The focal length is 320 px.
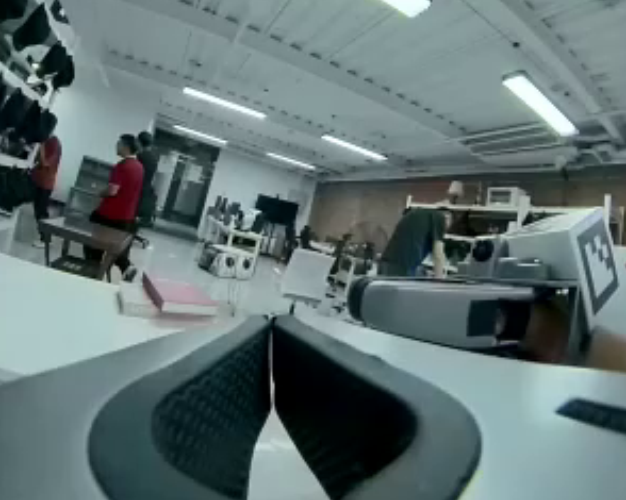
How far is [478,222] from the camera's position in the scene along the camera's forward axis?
4138 mm

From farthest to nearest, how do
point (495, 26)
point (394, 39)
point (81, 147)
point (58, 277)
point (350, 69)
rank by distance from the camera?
point (81, 147) → point (350, 69) → point (394, 39) → point (495, 26) → point (58, 277)

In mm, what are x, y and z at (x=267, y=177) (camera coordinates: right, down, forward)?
(-759, -1199, 5267)

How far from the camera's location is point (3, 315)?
0.50m

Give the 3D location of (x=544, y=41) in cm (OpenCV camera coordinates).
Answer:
(171.2, -133.4, 174.7)

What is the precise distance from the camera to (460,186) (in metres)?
4.50

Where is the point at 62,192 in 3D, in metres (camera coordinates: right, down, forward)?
(-4.034, -0.723, 4.256)

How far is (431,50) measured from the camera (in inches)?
96.88

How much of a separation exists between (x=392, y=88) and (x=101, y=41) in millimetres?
4017

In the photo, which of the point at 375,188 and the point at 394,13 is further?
the point at 375,188

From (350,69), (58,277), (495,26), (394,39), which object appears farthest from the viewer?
(350,69)

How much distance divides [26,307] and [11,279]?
17.2cm

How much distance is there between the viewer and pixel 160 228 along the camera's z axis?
4954 mm

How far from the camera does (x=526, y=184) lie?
12.690 feet

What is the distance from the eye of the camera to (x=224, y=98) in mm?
3879

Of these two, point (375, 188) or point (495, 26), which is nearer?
point (495, 26)

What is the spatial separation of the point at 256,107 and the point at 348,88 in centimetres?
157.6

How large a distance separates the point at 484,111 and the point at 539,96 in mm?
1337

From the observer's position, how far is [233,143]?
15.747 ft

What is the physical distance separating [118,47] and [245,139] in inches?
95.25

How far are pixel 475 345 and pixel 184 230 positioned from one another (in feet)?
17.77

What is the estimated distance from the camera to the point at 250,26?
2563 millimetres

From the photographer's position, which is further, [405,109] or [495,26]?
[405,109]
